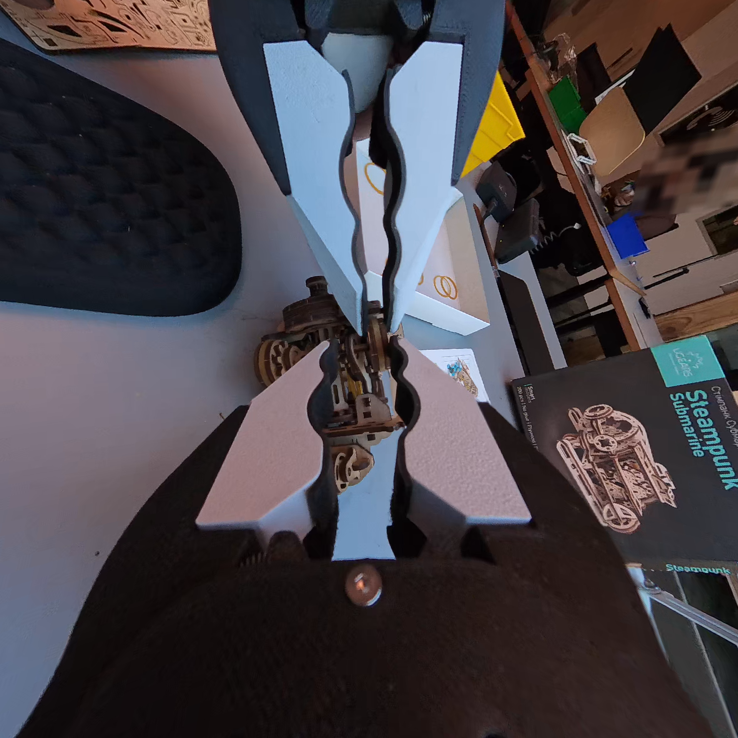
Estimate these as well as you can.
> am i right that the black quilted mat at pixel <103, 200> is further from camera than point <511, 409>
Write 1 for yes and 0 for no.
0
> How far from the camera would you say point <416, 231> is? (in centimeters) Round it. Digits only.
12
> Work out how far point <511, 409> is from point <619, 637>. (in centimeters) Round it. Digits only.
35
> How far from the camera would you say point <435, 123> is? (in centimeters) Round it. Digits only.
11
> From where this photo was taken, how far away is point <135, 258>? (in centimeters) Round it. Digits only.
15
> How do point <653, 562> and point <299, 446> compare, which is closer to the camera?
point <299, 446>
